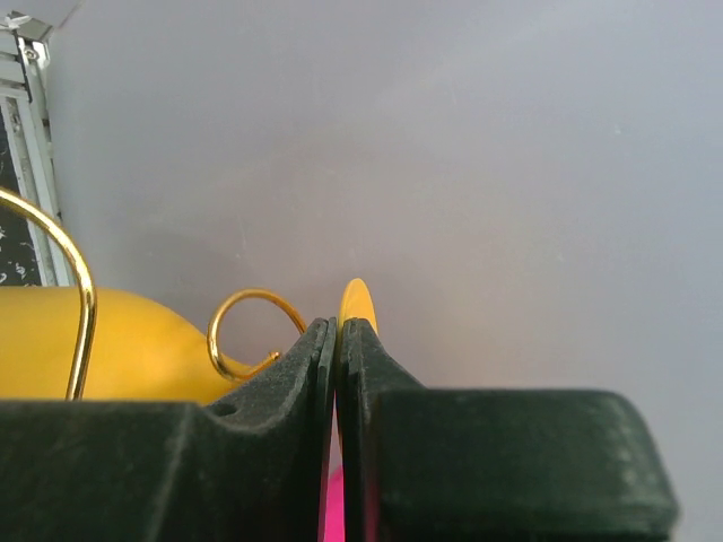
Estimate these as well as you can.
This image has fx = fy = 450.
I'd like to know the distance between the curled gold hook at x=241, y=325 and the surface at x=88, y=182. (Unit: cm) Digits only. 25.5
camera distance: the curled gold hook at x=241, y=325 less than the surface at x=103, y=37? Yes
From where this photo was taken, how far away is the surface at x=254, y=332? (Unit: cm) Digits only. 30.8
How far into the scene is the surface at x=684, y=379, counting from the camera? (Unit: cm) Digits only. 17.1
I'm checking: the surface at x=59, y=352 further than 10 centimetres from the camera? Yes
